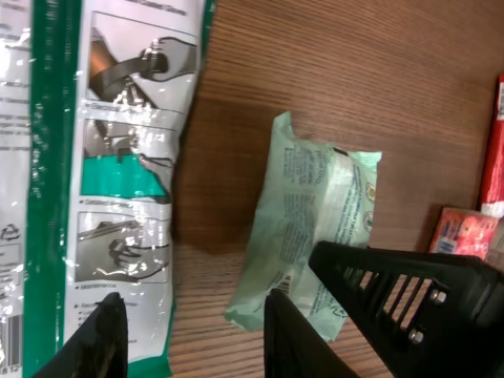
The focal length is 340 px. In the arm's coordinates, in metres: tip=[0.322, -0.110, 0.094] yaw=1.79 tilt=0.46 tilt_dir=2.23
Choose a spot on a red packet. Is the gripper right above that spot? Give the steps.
Red packet: pixel (464, 229)
Going straight down, the gripper lands at: (132, 211)
Error right in the picture: about 0.295 m
Error up in the picture: about -0.054 m
Picture right, in the arm's axes = (cos(yaw), sin(yaw)) = (cos(1.79), sin(1.79)) = (-0.217, 0.976)
Picture up, in the arm's axes = (-sin(yaw), cos(yaw)) = (-0.976, -0.217)
Move = error right * picture right + error up * picture up = 0.295 * (-0.217, 0.976) + (-0.054) * (-0.976, -0.217) = (-0.011, 0.300) m
Goal = tip + move = (0.322, -0.110) + (-0.011, 0.300) = (0.311, 0.190) m
Distance to move = sqrt((-0.011)^2 + 0.300^2) = 0.300 m
Lined up (within 0.02 m)? 0.300 >= 0.02, so no
